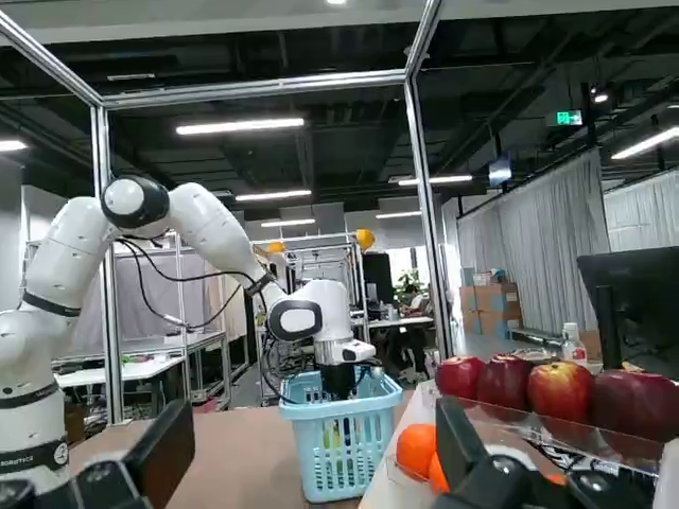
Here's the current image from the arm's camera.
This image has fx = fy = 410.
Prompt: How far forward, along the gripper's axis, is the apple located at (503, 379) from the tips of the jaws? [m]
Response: Counting only the direction the gripper points, the apple located at (503, 379) is ahead of the jaw tips by 0.356 metres.

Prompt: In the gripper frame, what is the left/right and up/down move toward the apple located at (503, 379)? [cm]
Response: In the gripper's frame, pointing the fingers straight at the apple located at (503, 379) calls for a shift of 21.6 centimetres to the right and 14.5 centimetres down.

